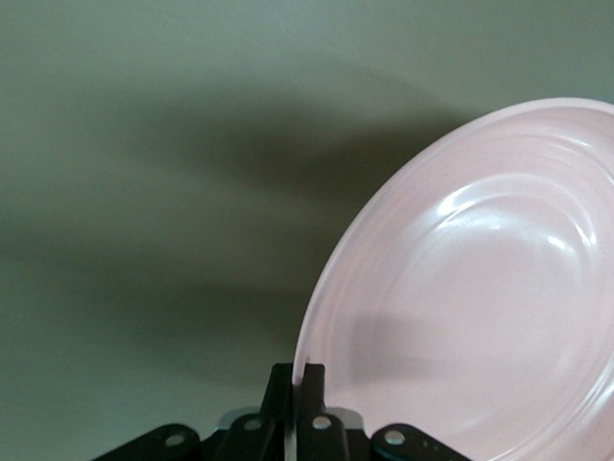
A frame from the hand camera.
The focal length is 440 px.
depth of the pink plate @ column 503, row 310 Answer: 18.1 cm
What distance is the point at column 246, row 452 from the camera at? Answer: 10.6 cm
Nearer to camera: the point at column 181, row 326, or the point at column 511, row 390? Answer: the point at column 511, row 390
depth from camera for the point at column 39, row 330 Answer: 25.5 cm
Depth of the point at column 464, row 15 from the viewer? Answer: 21.0 cm
